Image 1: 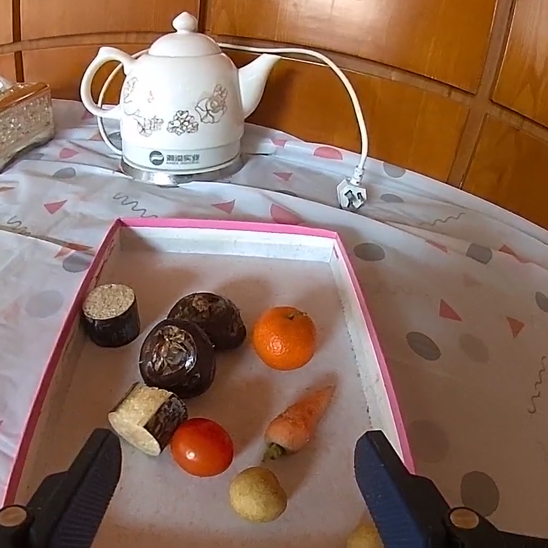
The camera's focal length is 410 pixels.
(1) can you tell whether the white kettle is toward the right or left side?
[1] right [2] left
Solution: 2
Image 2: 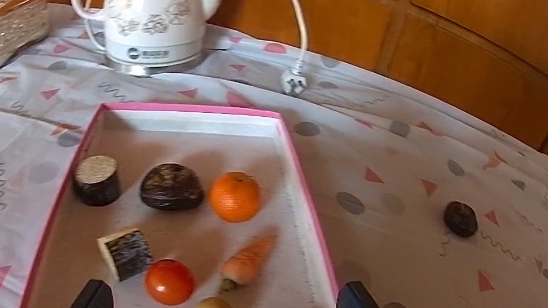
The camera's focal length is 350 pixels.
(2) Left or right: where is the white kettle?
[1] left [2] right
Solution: 1
